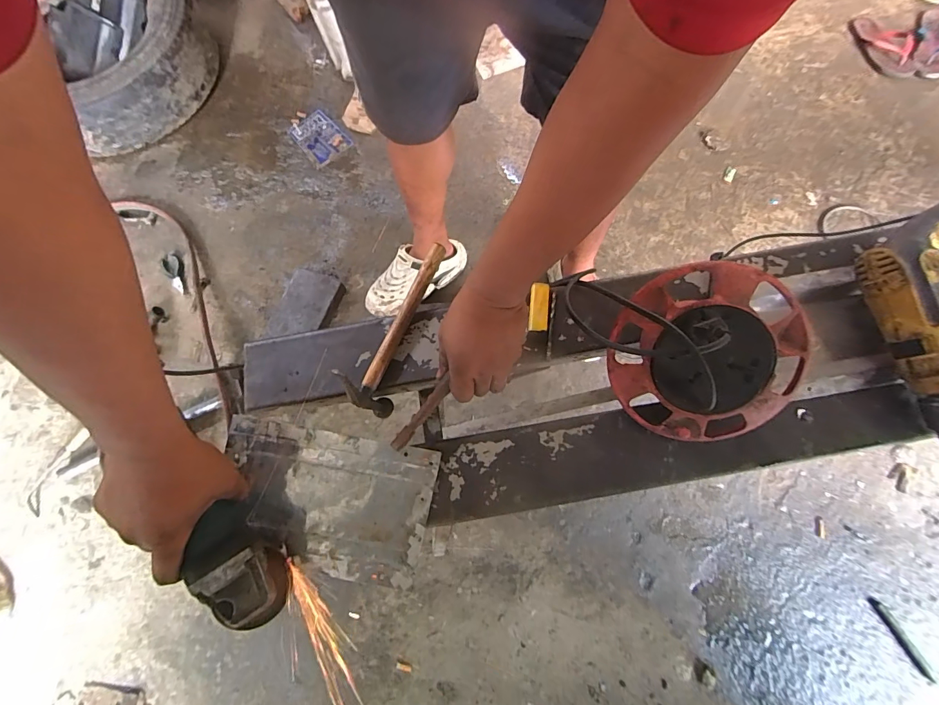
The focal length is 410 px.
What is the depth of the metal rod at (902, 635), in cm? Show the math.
Edge pixels: (870, 596), (935, 684)
Real size ≈ 27.8 cm
Size in the image = √((935 − 870)² + (684 − 596)²) = 109 px
Distance from the camera = focal length × real size ÷ size in the image = 410 × 27.8 ÷ 109 = 104.6 cm
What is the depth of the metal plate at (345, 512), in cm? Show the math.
Edge pixels: (226, 451), (432, 493)
Real size ≈ 25.4 cm
Size in the image = √((432 − 226)² + (493 − 451)²) = 210 px
Distance from the camera = focal length × real size ÷ size in the image = 410 × 25.4 ÷ 210 = 49.6 cm
